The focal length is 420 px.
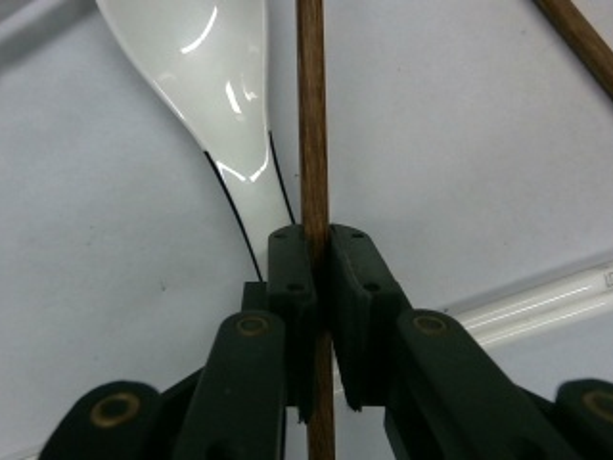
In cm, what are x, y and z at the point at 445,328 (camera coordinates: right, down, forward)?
(2.2, 1.6, 6.9)

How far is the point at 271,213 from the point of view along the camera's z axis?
12.6 centimetres

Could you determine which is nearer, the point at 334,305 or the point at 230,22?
the point at 334,305

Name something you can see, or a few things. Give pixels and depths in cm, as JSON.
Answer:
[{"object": "white spoon", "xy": [202, 66], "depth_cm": 11.3}, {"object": "thin brown wooden chopstick", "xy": [313, 123], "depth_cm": 10.1}]

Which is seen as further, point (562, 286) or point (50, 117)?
point (562, 286)

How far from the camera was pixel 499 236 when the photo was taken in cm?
13.8

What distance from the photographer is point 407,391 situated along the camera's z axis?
2.55 inches

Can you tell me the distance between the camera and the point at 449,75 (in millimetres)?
132

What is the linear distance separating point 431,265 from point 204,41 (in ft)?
0.31

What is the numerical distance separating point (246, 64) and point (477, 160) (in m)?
0.08

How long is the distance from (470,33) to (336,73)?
0.145ft

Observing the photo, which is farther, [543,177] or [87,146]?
[543,177]

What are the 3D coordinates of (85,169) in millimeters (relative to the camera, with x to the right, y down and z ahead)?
(-65, -18, 118)

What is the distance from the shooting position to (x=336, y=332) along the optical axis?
0.286 ft

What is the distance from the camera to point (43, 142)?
0.380ft

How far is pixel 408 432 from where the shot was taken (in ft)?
0.21

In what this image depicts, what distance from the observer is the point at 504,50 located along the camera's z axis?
5.25 inches

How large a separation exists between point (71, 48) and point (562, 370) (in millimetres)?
186
